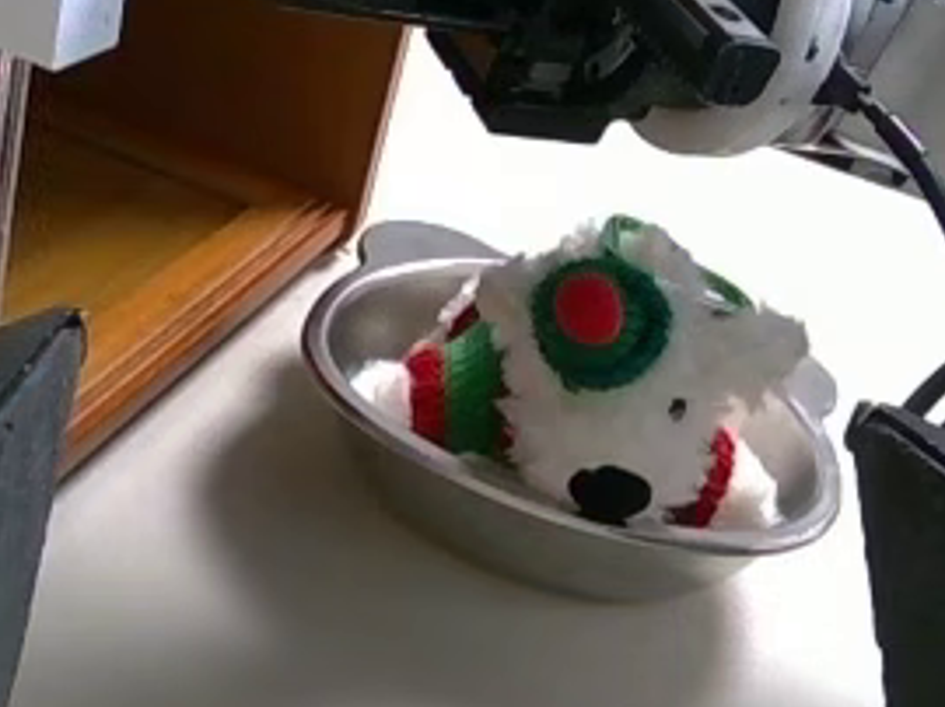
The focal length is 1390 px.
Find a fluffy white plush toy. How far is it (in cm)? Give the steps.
Position in the image: (593, 365)
Endpoints: (543, 496), (668, 237)
Size in the image = √((668 - 543)² + (496 - 237)²) = 288 px
Physical size ≈ 7.0 cm
Depth = focal length · physical size / size in the image = 1390 · 7.0 / 288 = 33.8 cm
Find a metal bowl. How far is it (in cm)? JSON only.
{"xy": [369, 320], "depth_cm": 39.4}
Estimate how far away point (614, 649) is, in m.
0.34
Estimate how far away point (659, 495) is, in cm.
33.2
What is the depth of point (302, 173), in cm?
46.9
